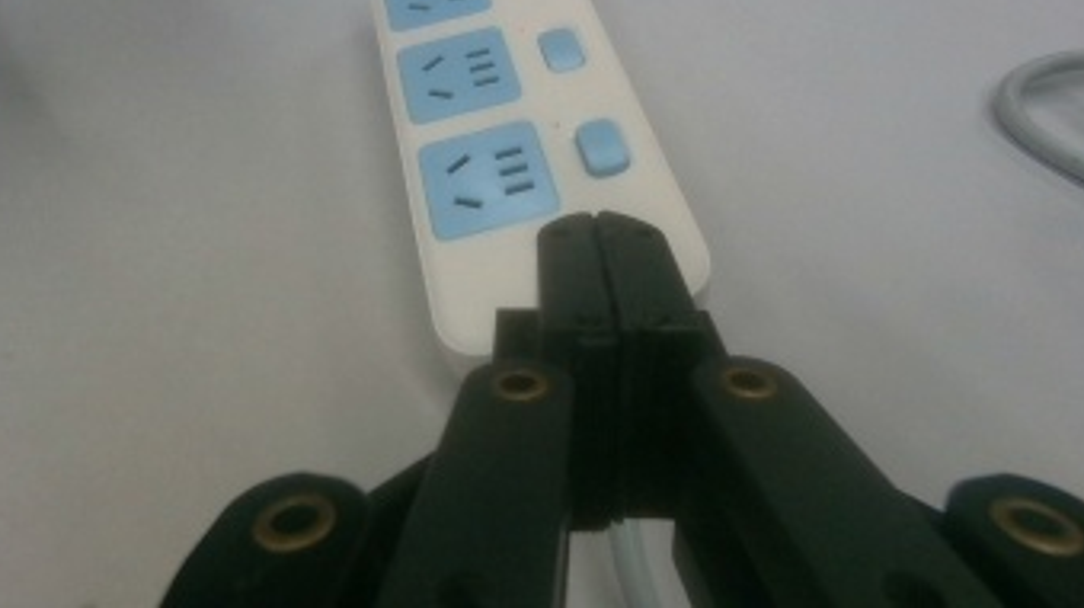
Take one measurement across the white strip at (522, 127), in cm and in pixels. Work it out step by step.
Physical span ≈ 7.0 cm
Opposite edges: (405, 162), (635, 94)
Span in the image = √((635 − 405)² + (162 − 94)²) = 240 px
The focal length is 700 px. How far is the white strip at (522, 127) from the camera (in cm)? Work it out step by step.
Distance = focal length × physical span / span in the image = 700 × 7.0 / 240 = 20.4 cm
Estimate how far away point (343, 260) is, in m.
0.214
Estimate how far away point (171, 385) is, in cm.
19.3
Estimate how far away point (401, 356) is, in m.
0.197
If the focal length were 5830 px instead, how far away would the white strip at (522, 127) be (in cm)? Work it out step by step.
Distance = focal length × physical span / span in the image = 5830 × 7.0 / 240 = 170.0 cm
